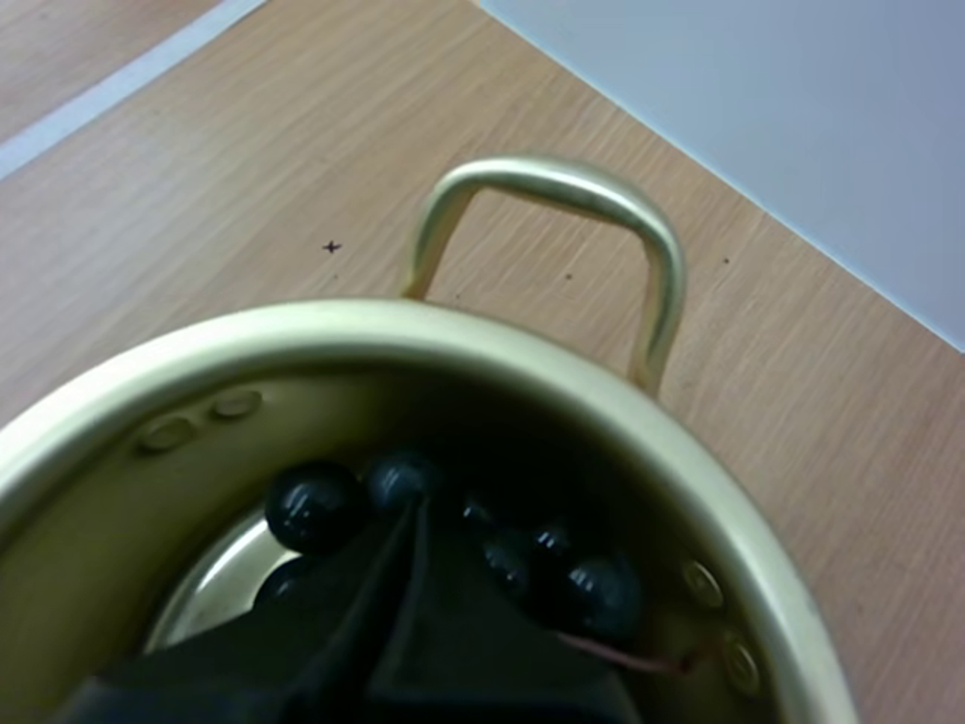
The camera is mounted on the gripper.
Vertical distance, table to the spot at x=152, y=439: 6.3 cm
